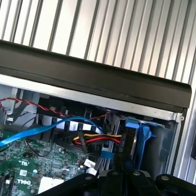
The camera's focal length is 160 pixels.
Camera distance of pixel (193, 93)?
355 millimetres
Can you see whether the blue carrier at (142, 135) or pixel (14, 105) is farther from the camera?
The blue carrier at (142, 135)
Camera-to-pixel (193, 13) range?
353 millimetres
